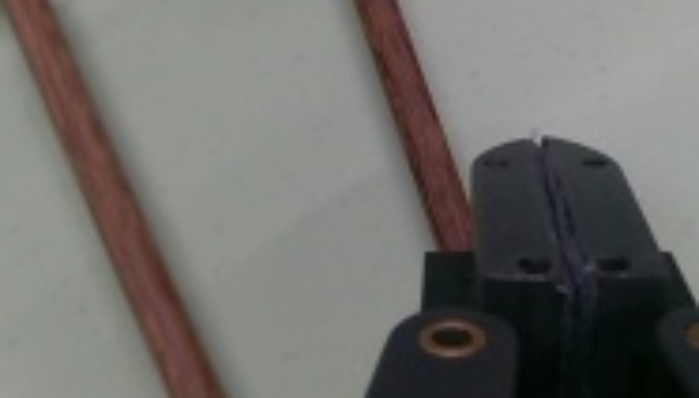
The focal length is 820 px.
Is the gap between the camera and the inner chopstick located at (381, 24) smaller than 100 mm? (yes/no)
no
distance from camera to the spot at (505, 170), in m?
about 0.094 m
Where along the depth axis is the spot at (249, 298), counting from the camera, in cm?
about 12.2 cm
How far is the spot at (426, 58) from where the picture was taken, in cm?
about 13.2 cm
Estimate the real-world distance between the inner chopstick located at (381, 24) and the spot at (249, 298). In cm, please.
about 4.9 cm
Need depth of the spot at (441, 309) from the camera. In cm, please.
about 7.7 cm
